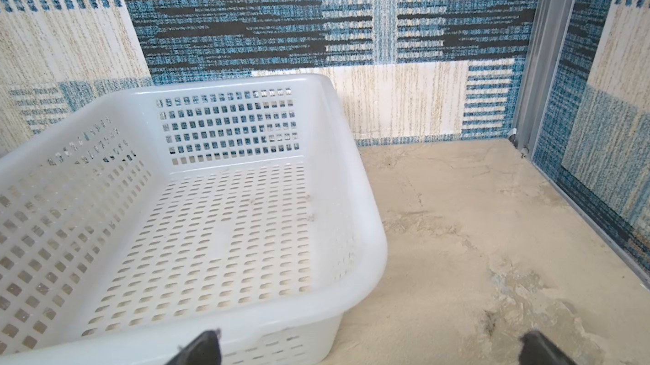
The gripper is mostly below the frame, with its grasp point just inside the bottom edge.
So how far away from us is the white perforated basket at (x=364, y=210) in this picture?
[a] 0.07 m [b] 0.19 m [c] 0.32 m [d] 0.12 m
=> [b]
